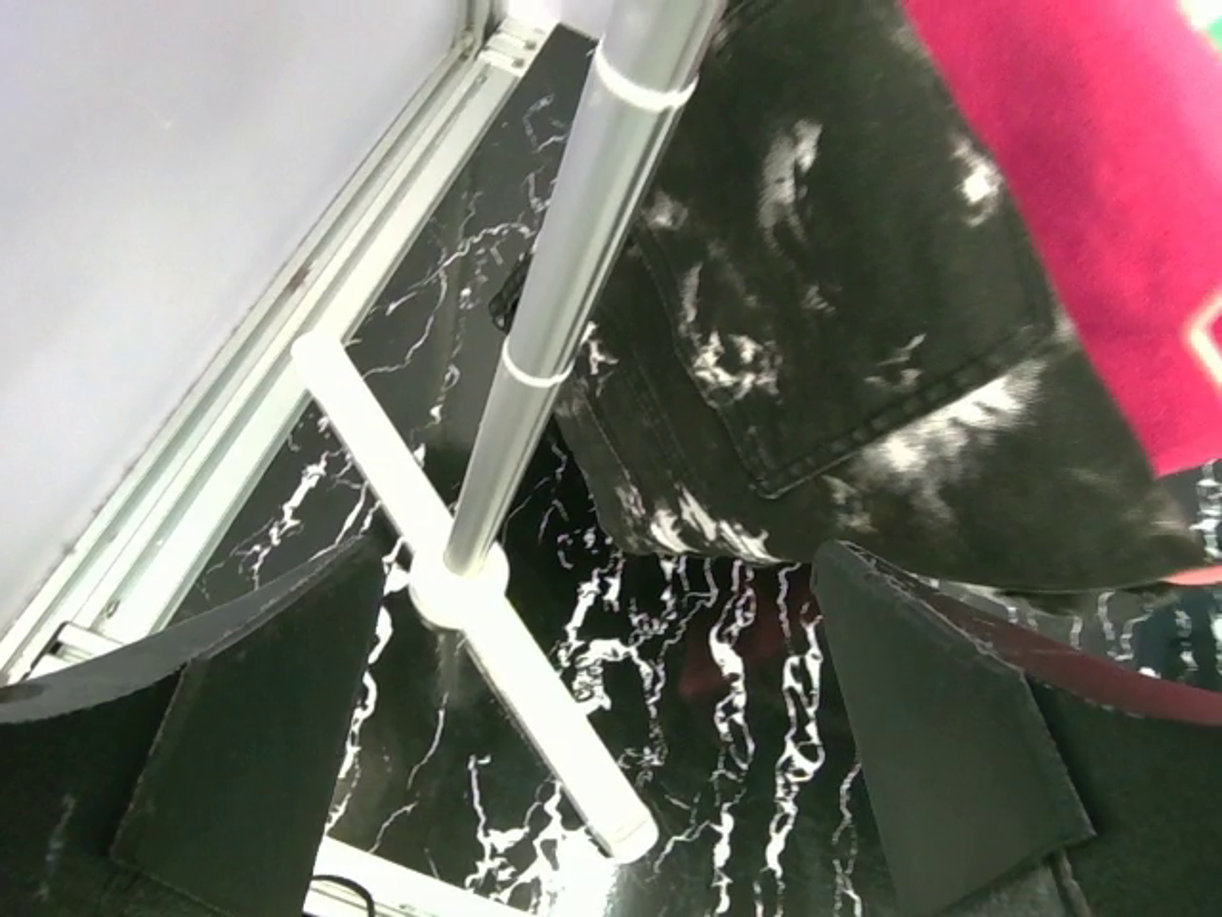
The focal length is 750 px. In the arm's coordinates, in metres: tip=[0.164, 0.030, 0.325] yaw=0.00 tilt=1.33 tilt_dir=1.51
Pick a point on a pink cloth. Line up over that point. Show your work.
Pink cloth: at (1093, 96)
Spot straight below the gripper: (475, 738)
Offset right in the image ~ 0.183 m
Offset up in the image ~ 0.198 m
Image right, in the arm's axes = (cos(yaw), sin(yaw)) = (cos(0.00), sin(0.00)) = (1.000, 0.000)
Image up, in the arm's axes = (-sin(yaw), cos(yaw)) = (0.000, 1.000)
Move = offset right * image right + offset up * image up = 0.183 * (1.000, 0.000) + 0.198 * (0.000, 1.000) = (0.183, 0.198) m
New position = tip + move = (0.164, 0.030) + (0.183, 0.198) = (0.347, 0.228) m
Distance to move = sqrt(0.183**2 + 0.198**2) = 0.270 m
Lined up already (within 0.02 m)? 0.270 >= 0.02, so no
